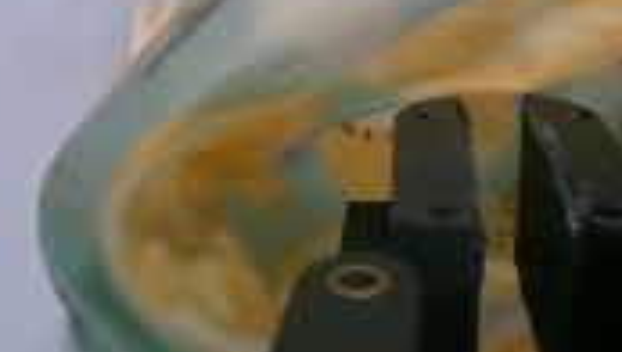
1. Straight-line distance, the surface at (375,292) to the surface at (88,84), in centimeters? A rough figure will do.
10
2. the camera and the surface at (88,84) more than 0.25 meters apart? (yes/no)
no
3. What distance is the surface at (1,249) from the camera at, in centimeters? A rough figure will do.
14
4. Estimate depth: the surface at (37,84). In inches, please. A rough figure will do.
6
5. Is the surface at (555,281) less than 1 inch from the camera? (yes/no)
no
